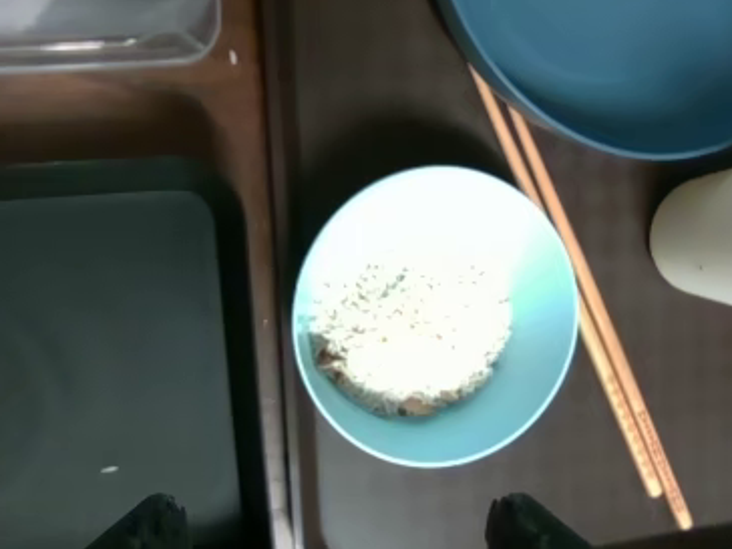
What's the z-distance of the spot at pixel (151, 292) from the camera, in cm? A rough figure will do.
about 28 cm
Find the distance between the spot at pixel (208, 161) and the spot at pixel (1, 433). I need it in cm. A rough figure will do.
about 14 cm
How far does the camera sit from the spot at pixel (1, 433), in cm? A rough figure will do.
about 26 cm
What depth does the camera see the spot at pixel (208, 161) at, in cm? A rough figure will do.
about 28 cm
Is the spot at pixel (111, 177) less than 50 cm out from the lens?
yes
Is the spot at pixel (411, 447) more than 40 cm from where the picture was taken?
no
